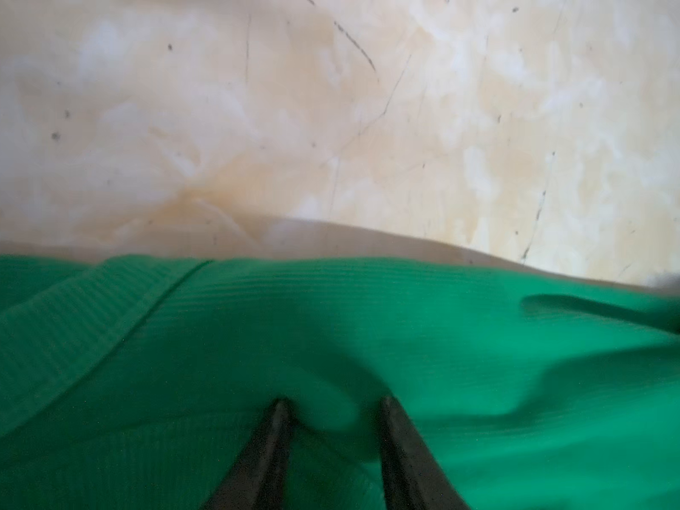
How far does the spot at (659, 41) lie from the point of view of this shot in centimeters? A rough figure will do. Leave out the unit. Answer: 18
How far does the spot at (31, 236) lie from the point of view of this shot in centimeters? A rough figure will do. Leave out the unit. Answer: 8
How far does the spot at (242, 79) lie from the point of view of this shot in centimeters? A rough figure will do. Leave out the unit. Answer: 10
